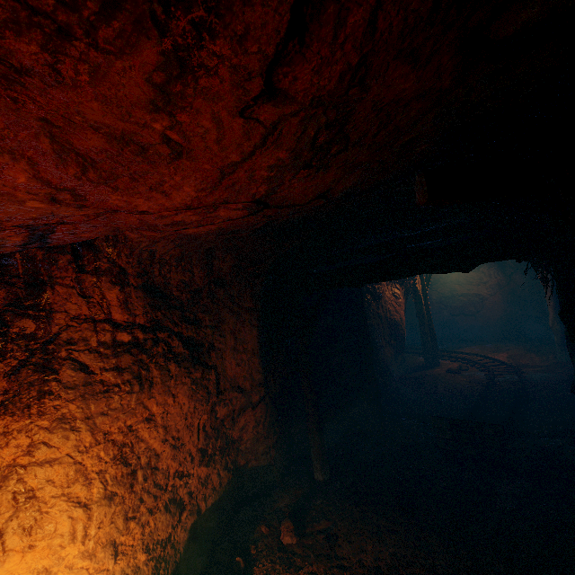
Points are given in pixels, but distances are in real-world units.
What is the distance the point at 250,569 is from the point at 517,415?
6.59m

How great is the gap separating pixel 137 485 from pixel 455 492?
490 cm

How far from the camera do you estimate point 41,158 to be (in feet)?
4.72

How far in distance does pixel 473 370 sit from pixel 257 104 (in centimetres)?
1222

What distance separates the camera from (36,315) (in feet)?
10.3

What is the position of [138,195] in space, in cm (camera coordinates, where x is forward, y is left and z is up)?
(198, 102, 63)

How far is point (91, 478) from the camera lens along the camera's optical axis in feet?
10.5

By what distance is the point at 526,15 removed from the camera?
1083 millimetres

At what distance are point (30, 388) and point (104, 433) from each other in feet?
3.07

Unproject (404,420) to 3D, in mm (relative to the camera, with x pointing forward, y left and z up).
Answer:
(7523, -3068, -3468)

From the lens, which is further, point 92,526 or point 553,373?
point 553,373

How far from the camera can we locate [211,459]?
4.67 m

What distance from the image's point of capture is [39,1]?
686mm

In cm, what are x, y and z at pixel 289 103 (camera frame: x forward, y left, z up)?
(117, -1, 75)

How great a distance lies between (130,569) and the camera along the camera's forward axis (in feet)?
10.8

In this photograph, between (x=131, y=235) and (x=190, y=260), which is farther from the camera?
(x=190, y=260)

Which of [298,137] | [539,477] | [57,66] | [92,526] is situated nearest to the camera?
[57,66]

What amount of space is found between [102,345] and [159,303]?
849 millimetres

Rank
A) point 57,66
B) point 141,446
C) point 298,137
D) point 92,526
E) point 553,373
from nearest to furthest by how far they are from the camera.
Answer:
point 57,66, point 298,137, point 92,526, point 141,446, point 553,373

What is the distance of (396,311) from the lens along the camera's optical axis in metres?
10.7

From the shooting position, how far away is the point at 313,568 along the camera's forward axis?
13.0ft

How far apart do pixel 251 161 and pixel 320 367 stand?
17.9ft
